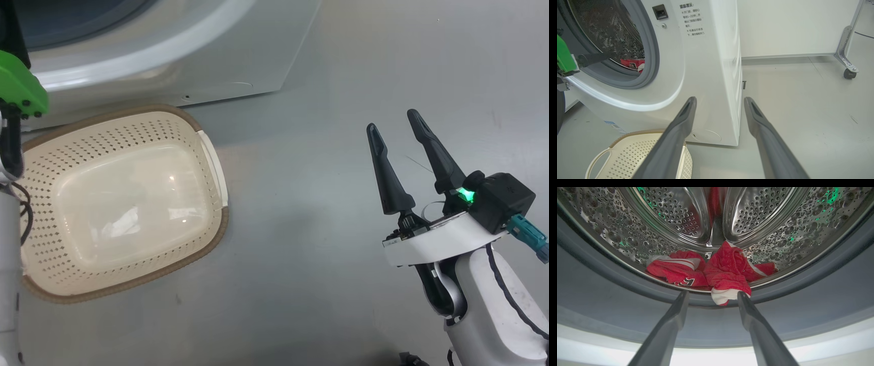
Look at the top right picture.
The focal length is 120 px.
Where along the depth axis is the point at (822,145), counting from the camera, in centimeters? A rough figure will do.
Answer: Approximately 40 cm.
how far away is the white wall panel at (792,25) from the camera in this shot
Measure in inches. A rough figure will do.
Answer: Looks like 25 in.
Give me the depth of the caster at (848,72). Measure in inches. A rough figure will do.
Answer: That's 23 in.
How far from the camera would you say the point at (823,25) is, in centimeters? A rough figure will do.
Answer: Estimated at 60 cm.
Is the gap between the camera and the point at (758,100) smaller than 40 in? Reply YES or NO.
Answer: YES.
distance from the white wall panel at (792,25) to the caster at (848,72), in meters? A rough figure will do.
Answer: They're about 0.37 m apart.
